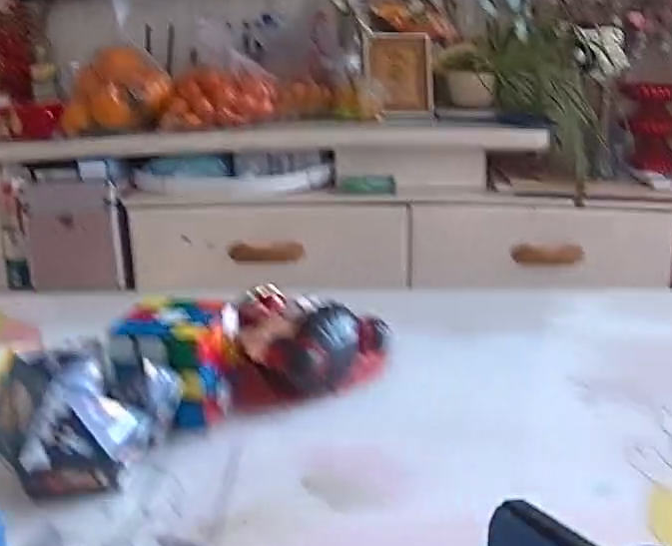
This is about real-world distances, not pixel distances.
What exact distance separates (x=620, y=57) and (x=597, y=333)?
3.459 ft

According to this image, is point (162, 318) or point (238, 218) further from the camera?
point (238, 218)

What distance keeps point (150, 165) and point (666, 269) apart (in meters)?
1.02

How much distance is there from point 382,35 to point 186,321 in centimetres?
118.4

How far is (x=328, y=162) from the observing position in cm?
139.9

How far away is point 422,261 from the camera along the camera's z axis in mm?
1363

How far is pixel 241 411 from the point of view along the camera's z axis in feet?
1.21

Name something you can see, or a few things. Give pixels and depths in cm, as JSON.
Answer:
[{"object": "table", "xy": [605, 391], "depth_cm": 38.4}, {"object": "dark printed box", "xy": [66, 421], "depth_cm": 26.6}, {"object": "red toy car", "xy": [306, 341], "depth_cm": 35.4}, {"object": "colour cube", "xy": [171, 356], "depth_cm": 34.0}]

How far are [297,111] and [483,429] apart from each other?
109.8 cm

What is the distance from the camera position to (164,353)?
1.115 ft

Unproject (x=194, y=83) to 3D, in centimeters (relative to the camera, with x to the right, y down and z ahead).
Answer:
(-25.1, -34.7, 130.6)

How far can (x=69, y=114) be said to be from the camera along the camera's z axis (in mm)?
1307

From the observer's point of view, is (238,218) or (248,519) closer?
(248,519)

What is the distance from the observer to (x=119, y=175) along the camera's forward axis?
1377mm

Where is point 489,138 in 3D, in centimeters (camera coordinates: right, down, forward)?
(27.8, -24.3, 130.6)

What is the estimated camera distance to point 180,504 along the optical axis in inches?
11.62

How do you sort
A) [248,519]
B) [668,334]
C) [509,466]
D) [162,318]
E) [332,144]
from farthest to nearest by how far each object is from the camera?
1. [332,144]
2. [668,334]
3. [162,318]
4. [509,466]
5. [248,519]

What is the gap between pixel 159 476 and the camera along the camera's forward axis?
12.37 inches
